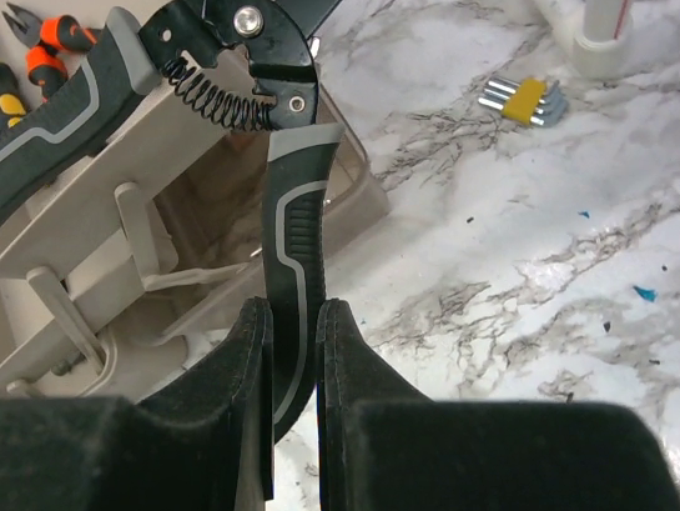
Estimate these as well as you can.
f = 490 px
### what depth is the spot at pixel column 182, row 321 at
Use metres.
0.336

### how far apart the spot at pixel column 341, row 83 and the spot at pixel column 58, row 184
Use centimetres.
26.1

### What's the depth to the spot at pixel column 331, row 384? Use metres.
0.085

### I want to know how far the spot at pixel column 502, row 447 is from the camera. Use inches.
1.3

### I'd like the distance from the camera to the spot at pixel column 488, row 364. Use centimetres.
35.9

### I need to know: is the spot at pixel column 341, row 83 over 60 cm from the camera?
nope

